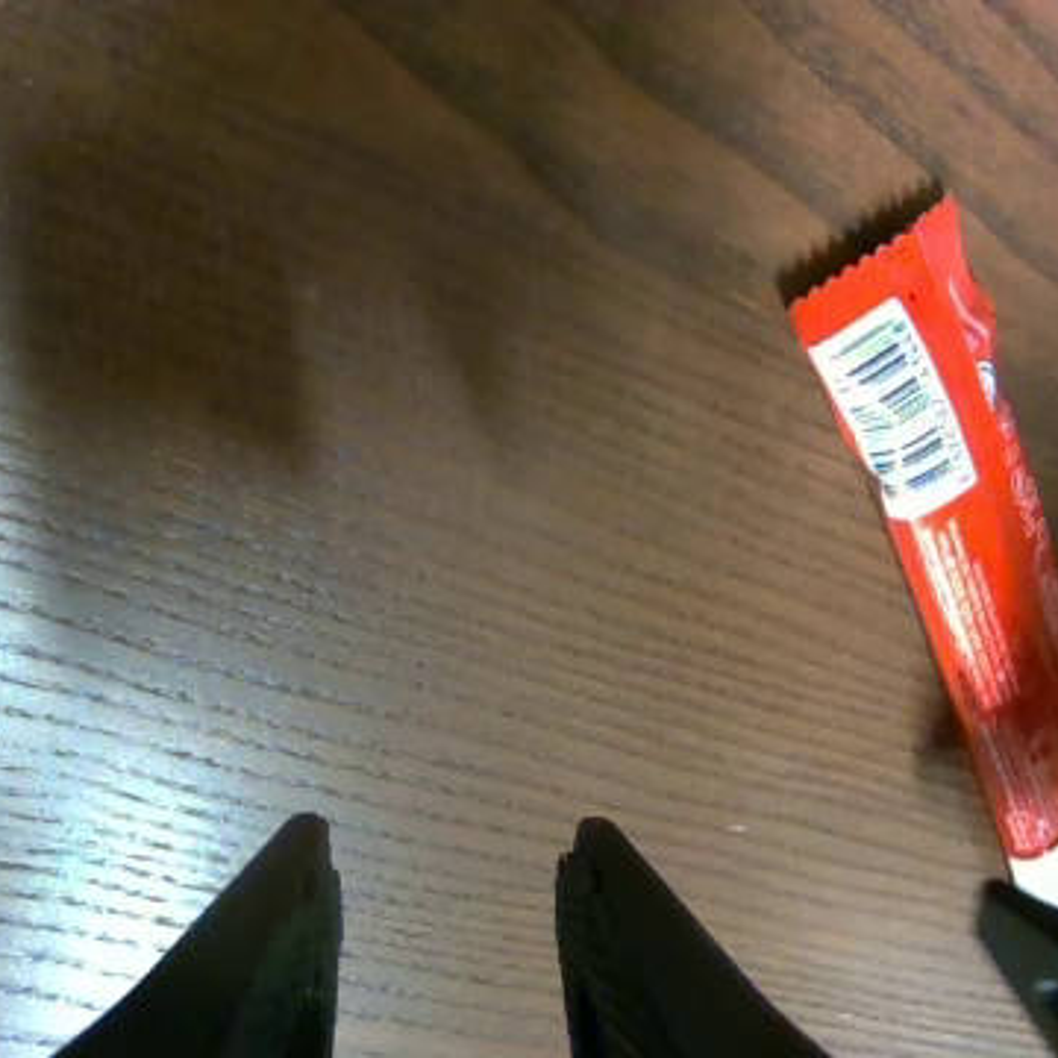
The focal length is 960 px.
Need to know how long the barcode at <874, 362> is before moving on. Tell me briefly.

Best guess, 3.3 centimetres.

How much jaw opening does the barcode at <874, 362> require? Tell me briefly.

About 1.6 centimetres, judging by the image.

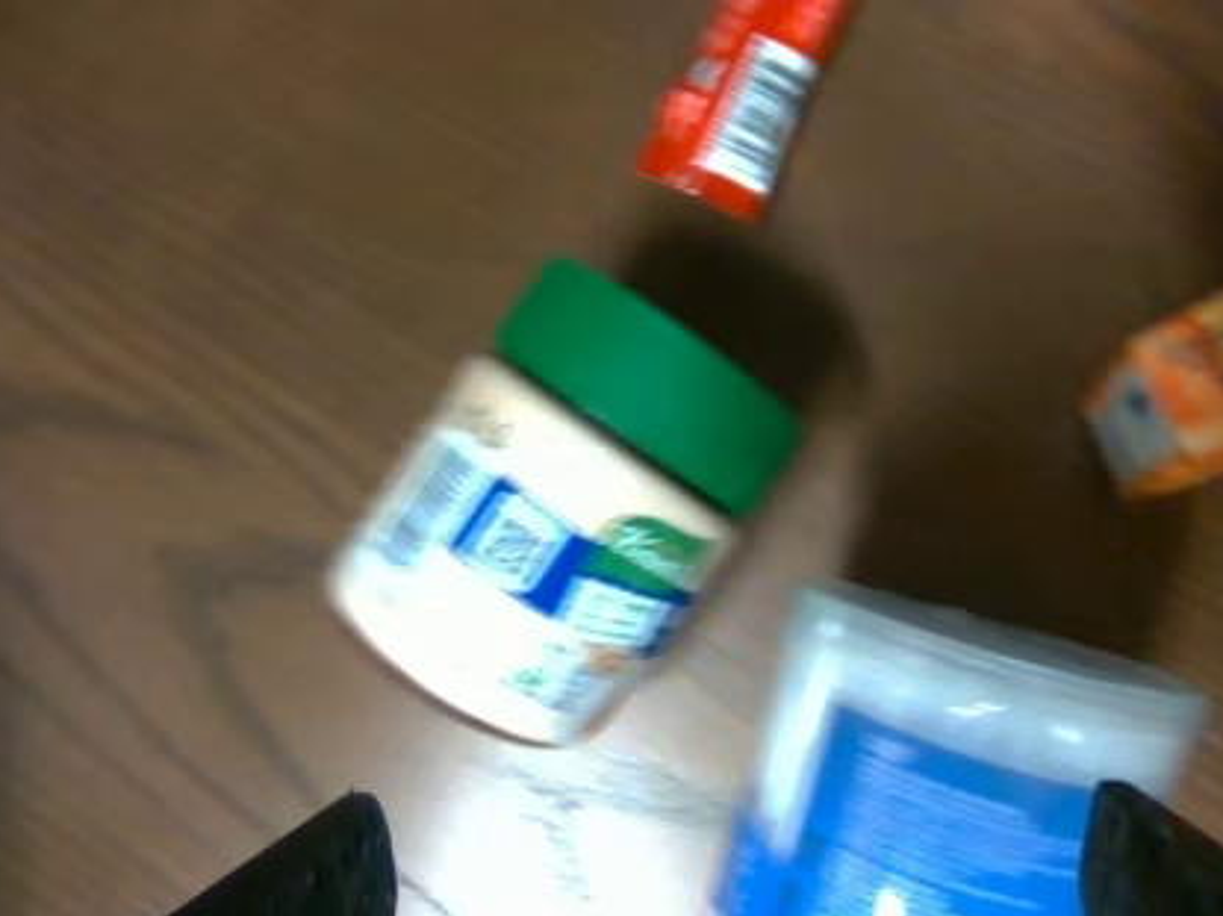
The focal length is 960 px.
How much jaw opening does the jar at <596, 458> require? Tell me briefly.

About 6.2 centimetres, judging by the image.

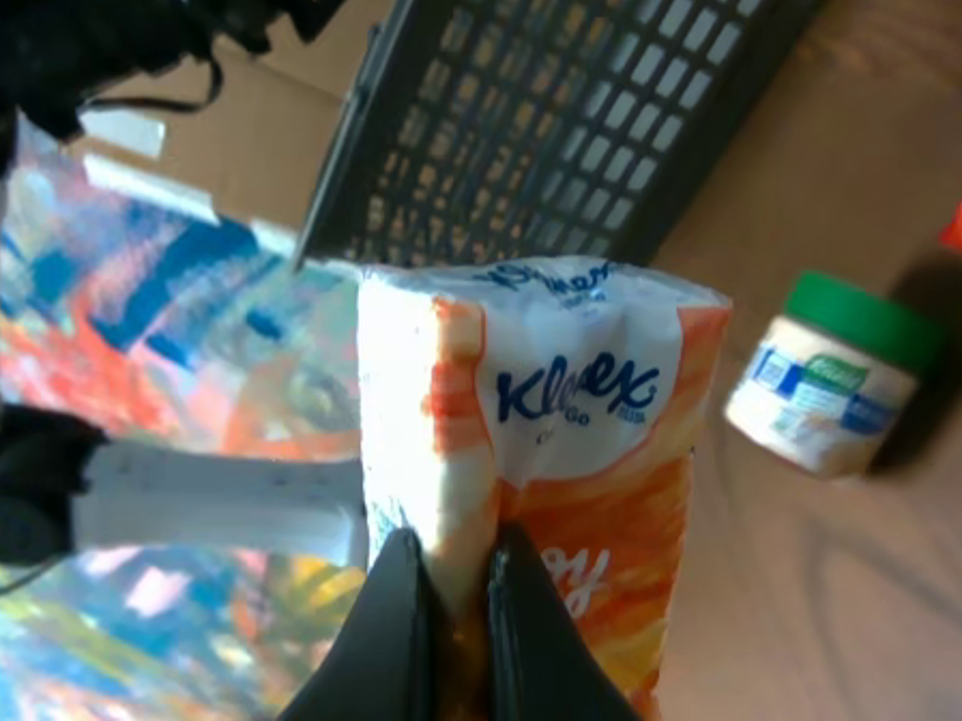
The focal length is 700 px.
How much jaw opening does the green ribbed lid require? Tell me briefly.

About 2.3 centimetres, judging by the image.

